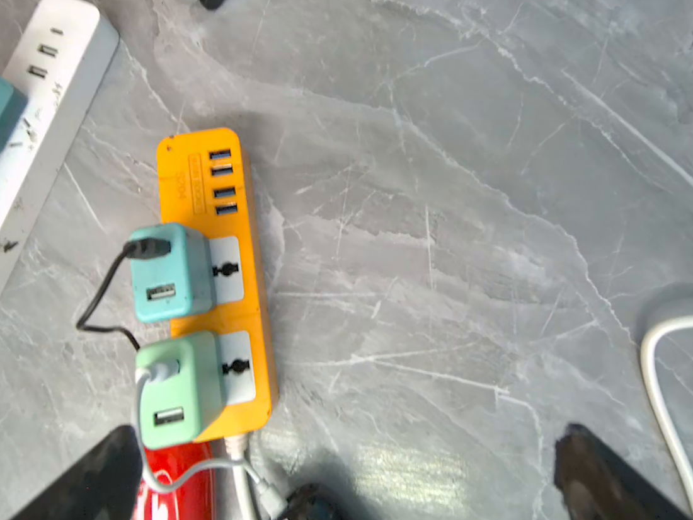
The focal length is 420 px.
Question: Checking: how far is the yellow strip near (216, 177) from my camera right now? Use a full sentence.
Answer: The yellow strip near (216, 177) sits 245 millimeters from the camera.

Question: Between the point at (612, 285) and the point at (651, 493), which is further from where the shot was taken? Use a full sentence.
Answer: Of the point at (651, 493) and the point at (612, 285), the one with the larger depth is the point at (612, 285).

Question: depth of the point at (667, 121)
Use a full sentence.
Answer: The point at (667, 121) sits 295 millimeters from the camera.

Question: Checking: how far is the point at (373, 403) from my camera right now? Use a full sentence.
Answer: The estimated depth of the point at (373, 403) from the camera is 269 millimeters.

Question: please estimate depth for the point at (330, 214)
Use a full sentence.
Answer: The distance between the lens and the point at (330, 214) is 277 millimeters.

